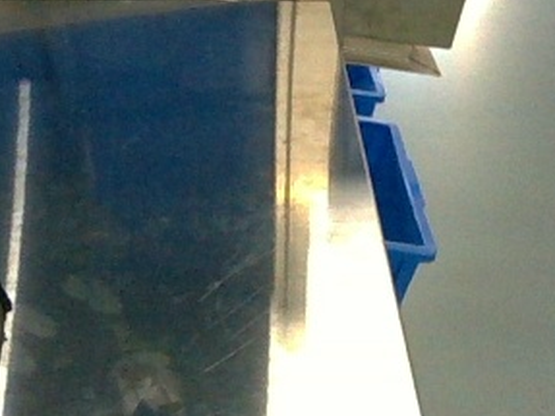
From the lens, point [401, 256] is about 101.4 cm away.
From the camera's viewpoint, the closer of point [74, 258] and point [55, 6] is point [74, 258].
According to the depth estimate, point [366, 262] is 42.6 cm from the camera.
